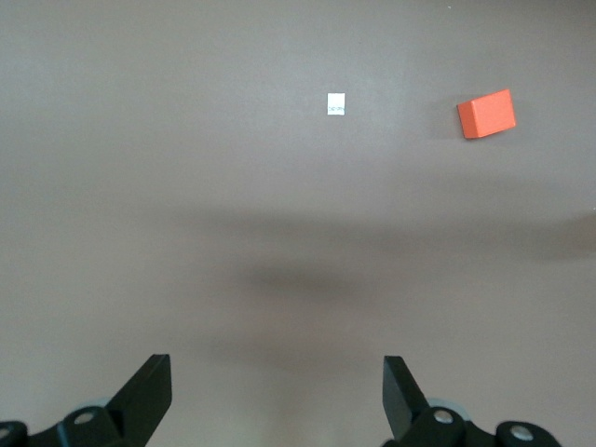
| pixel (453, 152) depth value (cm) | 52.3 |
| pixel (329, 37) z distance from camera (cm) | 49.8 |
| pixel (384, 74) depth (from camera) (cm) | 50.5 |
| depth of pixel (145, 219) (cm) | 56.4 |
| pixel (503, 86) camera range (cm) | 50.1 |
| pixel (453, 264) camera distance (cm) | 55.7 |
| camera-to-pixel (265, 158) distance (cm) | 53.7 |
